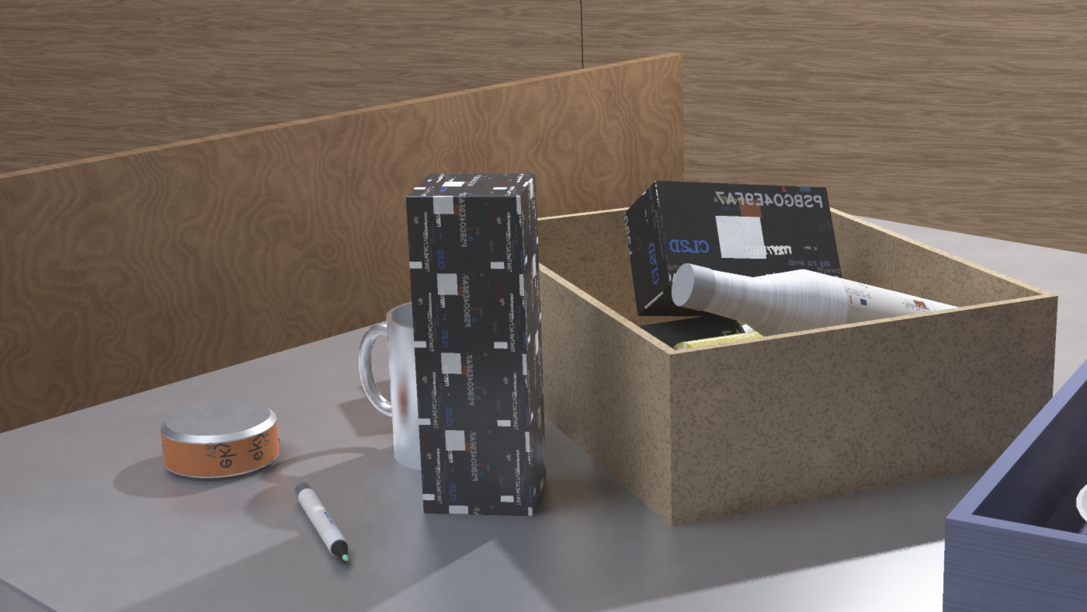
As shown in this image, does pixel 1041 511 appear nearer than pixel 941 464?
Yes

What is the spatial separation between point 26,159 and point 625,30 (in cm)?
184.7

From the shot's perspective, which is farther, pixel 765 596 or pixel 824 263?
pixel 824 263

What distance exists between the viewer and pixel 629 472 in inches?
46.62

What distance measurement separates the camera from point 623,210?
149.2cm

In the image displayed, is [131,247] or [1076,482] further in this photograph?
[131,247]

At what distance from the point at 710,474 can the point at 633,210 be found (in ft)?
0.986

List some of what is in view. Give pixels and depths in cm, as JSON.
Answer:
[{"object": "marker", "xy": [322, 521], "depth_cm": 112.3}, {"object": "can", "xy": [220, 440], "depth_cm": 122.0}]

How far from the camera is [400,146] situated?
180.7 cm

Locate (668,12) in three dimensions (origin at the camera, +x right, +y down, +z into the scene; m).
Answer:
(0.287, -0.672, 3.878)

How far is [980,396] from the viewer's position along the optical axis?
1189 mm

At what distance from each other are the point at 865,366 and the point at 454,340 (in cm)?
27.8

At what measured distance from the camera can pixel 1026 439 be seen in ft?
3.450

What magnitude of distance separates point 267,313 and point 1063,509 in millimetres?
873

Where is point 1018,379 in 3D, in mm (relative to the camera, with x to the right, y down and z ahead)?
(335, 52, 1198)

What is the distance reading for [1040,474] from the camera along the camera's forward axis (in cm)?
107.3

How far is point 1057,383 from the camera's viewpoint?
4.513ft

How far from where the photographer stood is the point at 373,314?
182.2 cm
